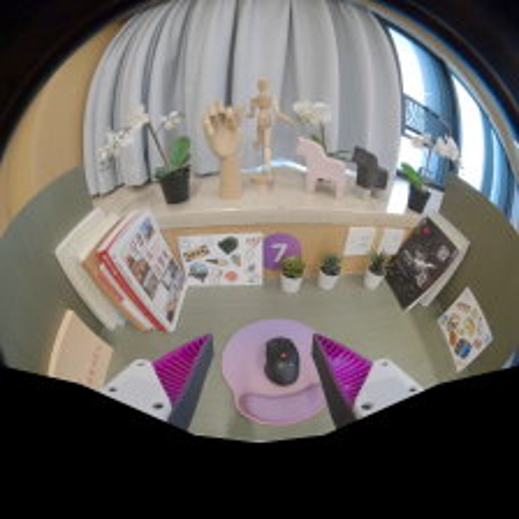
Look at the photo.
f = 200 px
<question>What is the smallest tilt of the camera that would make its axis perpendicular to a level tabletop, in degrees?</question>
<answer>51°.</answer>
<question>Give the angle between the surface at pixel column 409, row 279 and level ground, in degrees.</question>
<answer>63°.</answer>
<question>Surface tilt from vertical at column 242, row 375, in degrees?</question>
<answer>89°.</answer>
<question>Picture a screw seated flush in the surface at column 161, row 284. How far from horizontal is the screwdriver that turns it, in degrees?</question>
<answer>13°.</answer>
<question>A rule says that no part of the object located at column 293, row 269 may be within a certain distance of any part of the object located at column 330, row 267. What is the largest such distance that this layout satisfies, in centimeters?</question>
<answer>4.4 cm.</answer>
